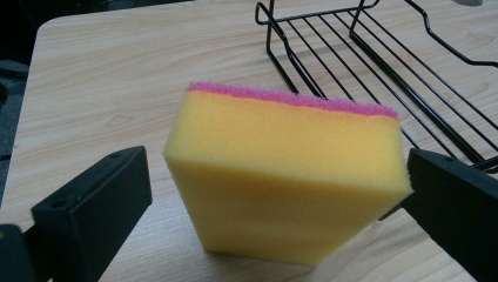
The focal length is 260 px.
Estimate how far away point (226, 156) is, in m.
0.07
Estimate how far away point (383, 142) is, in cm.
7.5
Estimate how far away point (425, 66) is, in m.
0.26
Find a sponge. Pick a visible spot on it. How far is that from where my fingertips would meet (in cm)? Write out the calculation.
Where the fingertips would meet: pixel (270, 158), depth ~ 11.4 cm
Sponge: pixel (285, 160), depth ~ 7.1 cm
Ahead = object depth - fingertip depth = 7.1 - 11.4 = -4.3 cm
Right of the fingertips ~ 0.1 cm
Down from the fingertips ~ -0.2 cm
Distance = sqrt(ahead**2 + right**2 + down**2) = sqrt((-4.3)**2 + 0.1**2 + (-0.2)**2) = 4.3 cm
